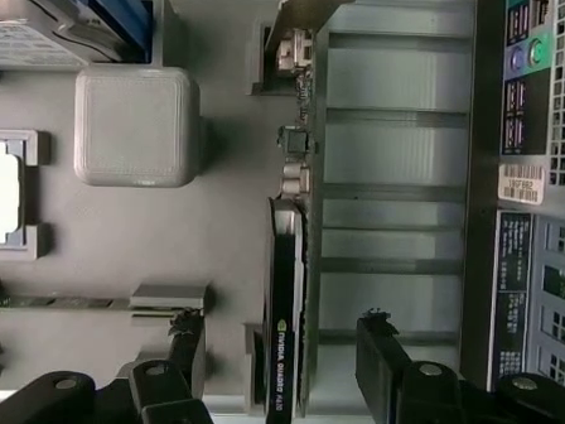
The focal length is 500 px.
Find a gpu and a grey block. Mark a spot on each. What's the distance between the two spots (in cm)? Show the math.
Gpu: at (288, 303), depth ≈ 18.9 cm
Grey block: at (135, 125), depth ≈ 11.7 cm
Gap in the image plane ≈ 7.2 cm
Depth gap = 18.9 - 11.7 = 7.2 cm
Distance = sqrt(gap in the image plane^2 + depth gap^2) = sqrt(7.2^2 + 7.2^2) = 10.2 cm
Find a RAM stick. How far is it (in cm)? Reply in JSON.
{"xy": [17, 303], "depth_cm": 24.1}
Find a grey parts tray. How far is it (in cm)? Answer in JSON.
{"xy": [216, 215], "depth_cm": 26.0}
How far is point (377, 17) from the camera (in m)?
0.260
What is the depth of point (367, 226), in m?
0.267
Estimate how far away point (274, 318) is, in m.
0.190
